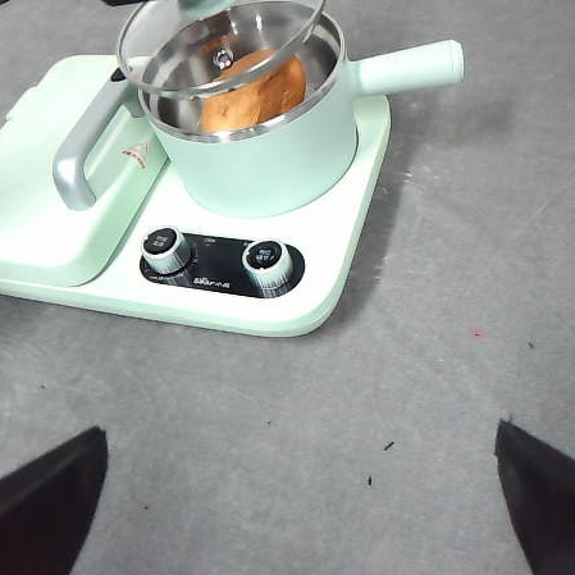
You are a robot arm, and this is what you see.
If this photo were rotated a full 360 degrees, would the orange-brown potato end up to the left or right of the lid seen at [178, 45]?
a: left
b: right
b
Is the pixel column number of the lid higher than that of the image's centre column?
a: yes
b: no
b
